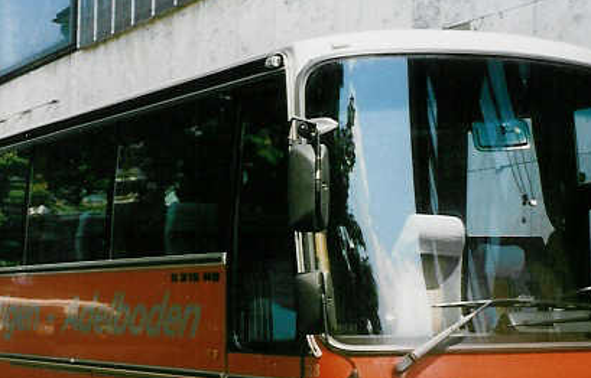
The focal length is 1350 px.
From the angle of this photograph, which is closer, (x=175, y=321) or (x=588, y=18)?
(x=175, y=321)

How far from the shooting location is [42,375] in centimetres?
962

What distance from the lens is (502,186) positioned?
669 centimetres

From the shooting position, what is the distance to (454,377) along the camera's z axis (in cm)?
628

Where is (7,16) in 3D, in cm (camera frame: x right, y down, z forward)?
(-601, -360, 2837)

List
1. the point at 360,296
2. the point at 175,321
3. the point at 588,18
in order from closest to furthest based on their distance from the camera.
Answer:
the point at 360,296, the point at 175,321, the point at 588,18

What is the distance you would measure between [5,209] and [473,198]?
16.4 ft

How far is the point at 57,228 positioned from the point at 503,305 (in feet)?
13.2

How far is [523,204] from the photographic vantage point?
265 inches

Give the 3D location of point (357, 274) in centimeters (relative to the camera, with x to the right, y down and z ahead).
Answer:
(29, 40, 635)

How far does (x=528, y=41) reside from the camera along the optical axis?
7.22 m

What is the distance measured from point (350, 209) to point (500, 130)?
967 millimetres

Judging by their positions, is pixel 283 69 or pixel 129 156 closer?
pixel 283 69

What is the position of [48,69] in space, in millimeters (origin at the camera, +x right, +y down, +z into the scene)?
(-4745, -2284, 26015)

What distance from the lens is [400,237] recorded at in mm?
6383

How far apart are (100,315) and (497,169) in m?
3.20

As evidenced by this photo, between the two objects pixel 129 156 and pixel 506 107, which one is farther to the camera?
pixel 129 156

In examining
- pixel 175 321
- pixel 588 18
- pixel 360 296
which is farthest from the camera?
pixel 588 18

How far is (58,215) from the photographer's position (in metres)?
9.49

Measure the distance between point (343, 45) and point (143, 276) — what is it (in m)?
2.27

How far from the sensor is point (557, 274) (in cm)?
668

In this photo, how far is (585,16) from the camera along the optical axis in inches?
508

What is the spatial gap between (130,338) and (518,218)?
2802 millimetres
